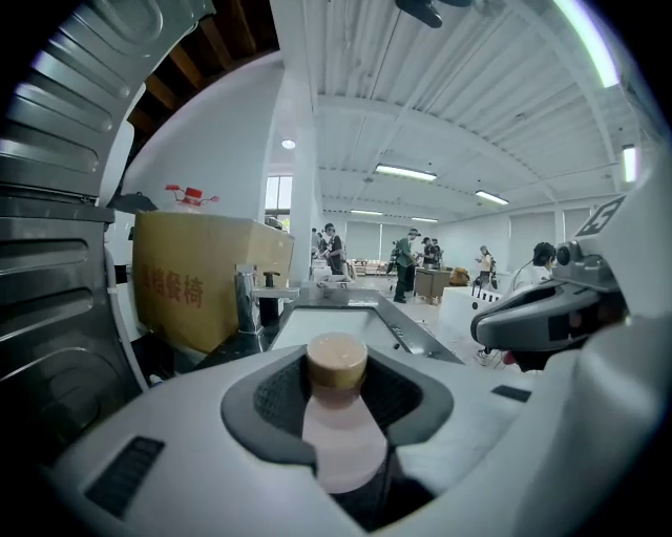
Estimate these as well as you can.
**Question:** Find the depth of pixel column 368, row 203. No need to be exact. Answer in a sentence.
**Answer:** Pixel column 368, row 203 sits about 4.5 m away.

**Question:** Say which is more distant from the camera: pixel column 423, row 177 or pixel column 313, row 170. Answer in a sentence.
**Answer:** It's pixel column 423, row 177.

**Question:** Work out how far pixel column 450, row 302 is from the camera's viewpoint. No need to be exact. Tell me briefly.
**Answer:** Close to 2.2 m.

